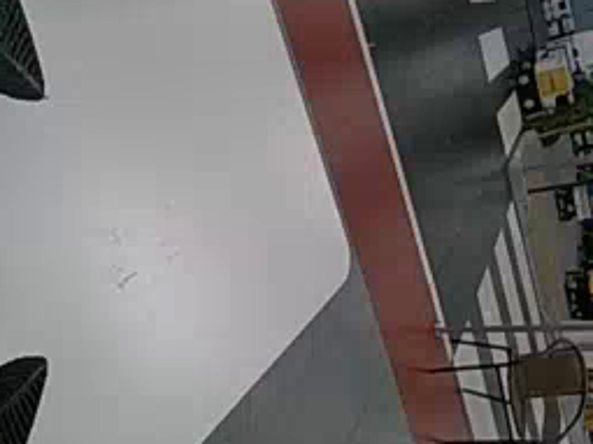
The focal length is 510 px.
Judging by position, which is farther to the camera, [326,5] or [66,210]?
[326,5]

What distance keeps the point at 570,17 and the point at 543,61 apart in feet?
8.304

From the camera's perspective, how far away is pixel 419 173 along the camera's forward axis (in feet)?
11.792

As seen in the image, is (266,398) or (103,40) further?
(266,398)

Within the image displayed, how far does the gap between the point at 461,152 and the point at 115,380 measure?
462.7cm

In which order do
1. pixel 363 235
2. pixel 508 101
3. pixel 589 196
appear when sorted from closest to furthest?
1. pixel 363 235
2. pixel 508 101
3. pixel 589 196

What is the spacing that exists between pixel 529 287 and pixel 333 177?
474.2 cm

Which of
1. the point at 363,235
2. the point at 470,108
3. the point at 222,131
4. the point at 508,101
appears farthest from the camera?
the point at 508,101

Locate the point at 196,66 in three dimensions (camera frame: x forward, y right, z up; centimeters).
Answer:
(43.5, -8.8, 13.6)

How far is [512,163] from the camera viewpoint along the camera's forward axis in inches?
257.57

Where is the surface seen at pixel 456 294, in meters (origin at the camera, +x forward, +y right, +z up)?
(3.907, 1.185, -0.542)

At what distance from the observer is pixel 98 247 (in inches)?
12.70

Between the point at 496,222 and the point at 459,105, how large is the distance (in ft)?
4.373

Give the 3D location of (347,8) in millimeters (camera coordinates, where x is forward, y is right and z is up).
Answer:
(2936, 283, 1226)

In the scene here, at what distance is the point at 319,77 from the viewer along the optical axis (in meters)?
2.480

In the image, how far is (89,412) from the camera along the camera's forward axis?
297 millimetres

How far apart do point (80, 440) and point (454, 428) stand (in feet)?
11.731

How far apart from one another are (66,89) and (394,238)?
2.766 metres

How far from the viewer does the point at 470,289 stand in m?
4.248

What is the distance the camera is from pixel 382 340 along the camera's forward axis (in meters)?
2.651

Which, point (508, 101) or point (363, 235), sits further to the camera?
point (508, 101)

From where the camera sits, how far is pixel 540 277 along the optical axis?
22.800ft

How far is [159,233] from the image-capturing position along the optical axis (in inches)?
14.55
